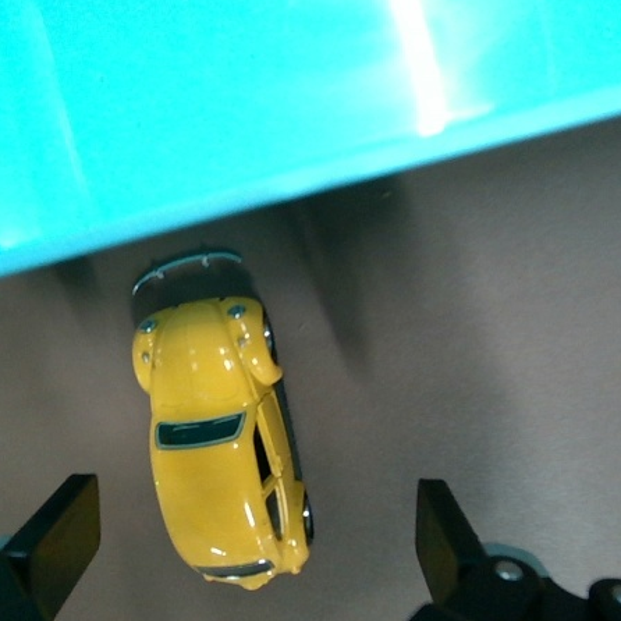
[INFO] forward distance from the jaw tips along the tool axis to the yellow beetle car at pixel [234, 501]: 0.3 inches
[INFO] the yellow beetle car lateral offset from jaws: Left: 0.3 inches
